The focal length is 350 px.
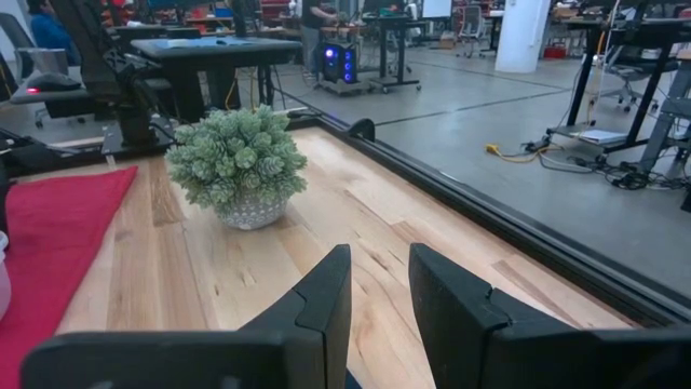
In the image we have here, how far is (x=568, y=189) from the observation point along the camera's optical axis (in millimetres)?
2273

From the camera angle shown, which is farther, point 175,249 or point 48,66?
point 48,66

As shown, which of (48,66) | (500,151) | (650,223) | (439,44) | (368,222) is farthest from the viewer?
(439,44)

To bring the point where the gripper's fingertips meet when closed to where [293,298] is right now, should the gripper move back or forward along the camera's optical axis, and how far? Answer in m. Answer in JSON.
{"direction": "back", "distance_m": 0.039}

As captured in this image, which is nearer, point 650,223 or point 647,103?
point 650,223

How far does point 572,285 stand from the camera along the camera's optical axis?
34.1 centimetres

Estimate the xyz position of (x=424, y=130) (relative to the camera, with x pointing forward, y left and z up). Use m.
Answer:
(3.331, -0.749, 0.624)

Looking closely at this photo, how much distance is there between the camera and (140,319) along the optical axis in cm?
30.7

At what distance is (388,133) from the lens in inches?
127.49

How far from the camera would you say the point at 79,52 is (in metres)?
0.547

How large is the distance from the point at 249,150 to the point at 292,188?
0.067 m

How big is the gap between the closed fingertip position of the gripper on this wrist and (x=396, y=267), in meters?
0.268

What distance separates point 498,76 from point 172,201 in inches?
219.55

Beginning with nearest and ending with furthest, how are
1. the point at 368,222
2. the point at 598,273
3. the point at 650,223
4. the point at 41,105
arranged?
the point at 598,273 → the point at 368,222 → the point at 650,223 → the point at 41,105

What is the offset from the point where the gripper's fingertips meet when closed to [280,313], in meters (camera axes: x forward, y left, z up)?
(-0.046, 0.023, -0.003)

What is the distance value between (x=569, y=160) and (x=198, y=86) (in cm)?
272.5

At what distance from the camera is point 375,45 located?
4834mm

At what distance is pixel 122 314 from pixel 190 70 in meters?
0.889

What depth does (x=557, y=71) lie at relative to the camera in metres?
5.283

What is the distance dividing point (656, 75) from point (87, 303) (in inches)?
122.13

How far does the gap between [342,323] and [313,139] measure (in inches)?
26.06

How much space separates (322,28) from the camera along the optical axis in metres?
4.277

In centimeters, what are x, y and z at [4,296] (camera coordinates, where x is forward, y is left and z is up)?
(30.9, 30.5, -9.0)

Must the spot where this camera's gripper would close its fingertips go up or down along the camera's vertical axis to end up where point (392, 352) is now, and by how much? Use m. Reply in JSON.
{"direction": "down", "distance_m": 0.106}

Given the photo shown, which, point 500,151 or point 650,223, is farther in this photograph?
point 500,151

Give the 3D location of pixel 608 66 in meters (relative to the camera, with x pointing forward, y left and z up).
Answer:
(2.483, -1.883, 0.928)

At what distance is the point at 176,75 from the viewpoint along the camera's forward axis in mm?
999
